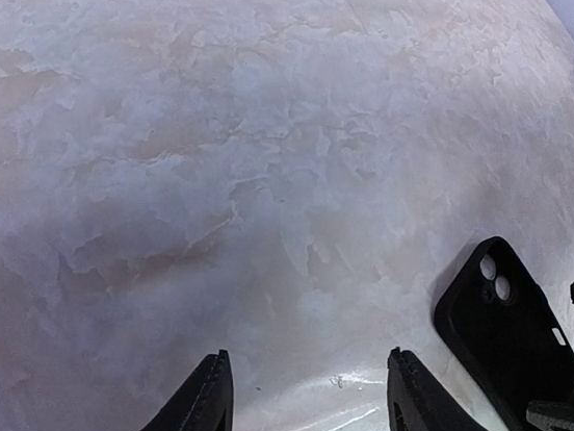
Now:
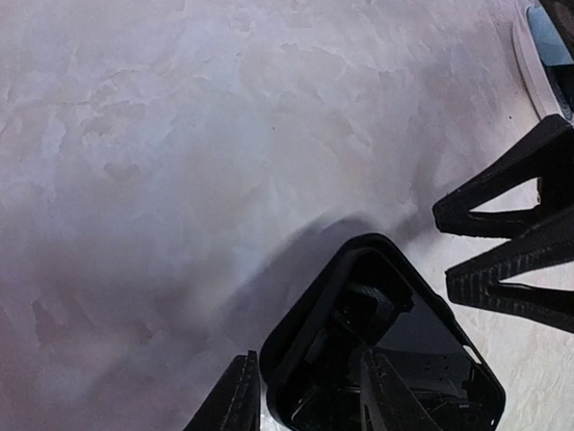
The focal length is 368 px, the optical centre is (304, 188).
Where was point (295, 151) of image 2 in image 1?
[459, 179]
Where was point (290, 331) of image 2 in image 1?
[459, 287]
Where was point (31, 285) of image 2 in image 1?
[307, 234]
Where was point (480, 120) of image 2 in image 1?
[567, 173]
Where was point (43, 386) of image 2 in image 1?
[303, 305]
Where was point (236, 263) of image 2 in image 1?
[429, 241]
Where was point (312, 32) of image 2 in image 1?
[462, 104]
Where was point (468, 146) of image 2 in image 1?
[559, 191]
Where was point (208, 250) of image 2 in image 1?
[414, 230]
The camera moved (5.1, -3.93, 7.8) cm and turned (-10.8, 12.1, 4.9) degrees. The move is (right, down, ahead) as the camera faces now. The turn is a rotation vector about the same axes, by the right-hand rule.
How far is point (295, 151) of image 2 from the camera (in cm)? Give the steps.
In image 1: (459, 179)
Lens distortion: too large to triangulate
Depth by eye ≈ 14.9 cm
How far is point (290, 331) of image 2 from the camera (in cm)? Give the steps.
In image 1: (459, 287)
Lens distortion: too large to triangulate
Depth by eye ≈ 12.4 cm
